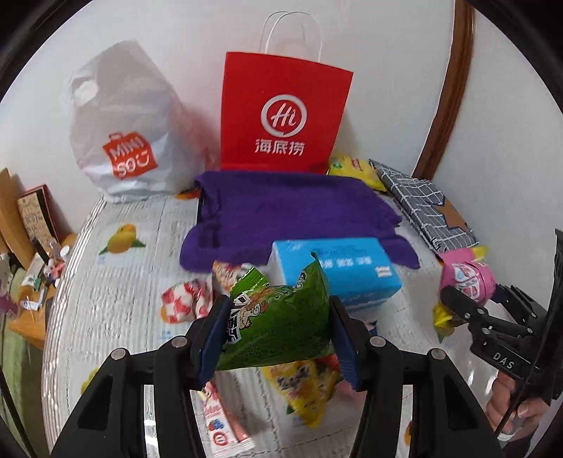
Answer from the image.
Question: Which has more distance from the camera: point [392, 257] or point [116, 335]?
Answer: point [392, 257]

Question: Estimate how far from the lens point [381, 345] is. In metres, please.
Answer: 0.067 m

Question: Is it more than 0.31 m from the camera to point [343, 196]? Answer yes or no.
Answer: yes

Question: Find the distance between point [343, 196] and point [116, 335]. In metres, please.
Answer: 0.472 m

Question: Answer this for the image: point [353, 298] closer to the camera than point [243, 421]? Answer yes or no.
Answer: no

